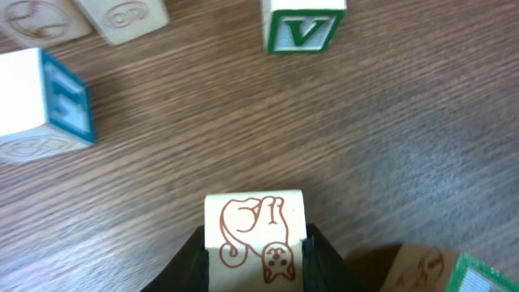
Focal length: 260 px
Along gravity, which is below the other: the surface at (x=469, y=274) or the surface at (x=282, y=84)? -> The surface at (x=282, y=84)
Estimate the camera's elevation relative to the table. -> 11.3 centimeters
